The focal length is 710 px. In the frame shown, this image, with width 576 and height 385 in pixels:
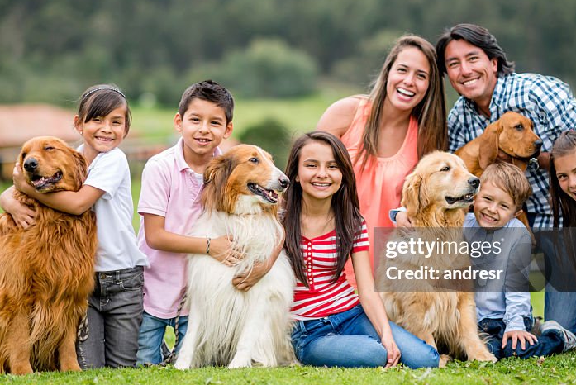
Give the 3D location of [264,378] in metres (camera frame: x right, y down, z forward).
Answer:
(-0.17, 1.32, 5.05)

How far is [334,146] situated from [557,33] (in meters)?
74.4

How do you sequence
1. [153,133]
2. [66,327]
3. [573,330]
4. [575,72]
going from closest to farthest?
[66,327] < [573,330] < [153,133] < [575,72]

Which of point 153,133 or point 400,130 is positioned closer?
point 400,130

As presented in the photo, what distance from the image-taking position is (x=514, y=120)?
6.80 metres

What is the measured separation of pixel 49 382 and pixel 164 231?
1.46 metres

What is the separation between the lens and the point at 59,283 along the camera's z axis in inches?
208

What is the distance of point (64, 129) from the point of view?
49087mm

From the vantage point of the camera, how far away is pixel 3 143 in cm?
4514

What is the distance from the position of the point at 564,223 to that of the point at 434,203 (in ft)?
4.28

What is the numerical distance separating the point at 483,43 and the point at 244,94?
6975 centimetres

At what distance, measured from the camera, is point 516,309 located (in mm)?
6251

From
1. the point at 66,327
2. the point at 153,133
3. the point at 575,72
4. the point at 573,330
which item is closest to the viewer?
the point at 66,327

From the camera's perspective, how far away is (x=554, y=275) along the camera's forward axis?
6752mm

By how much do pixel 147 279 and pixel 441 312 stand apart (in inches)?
99.2

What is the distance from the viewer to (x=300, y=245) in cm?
590

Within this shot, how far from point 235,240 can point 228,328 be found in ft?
2.34

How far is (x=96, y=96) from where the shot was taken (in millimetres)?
5754

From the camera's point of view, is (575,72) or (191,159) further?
(575,72)

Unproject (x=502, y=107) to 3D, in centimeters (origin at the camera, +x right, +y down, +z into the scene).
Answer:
(218, -86, 714)

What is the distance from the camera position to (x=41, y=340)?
5.39 metres

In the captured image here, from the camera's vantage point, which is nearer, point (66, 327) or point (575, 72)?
point (66, 327)

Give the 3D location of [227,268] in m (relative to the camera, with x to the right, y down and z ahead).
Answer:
(-0.48, 0.60, 5.65)
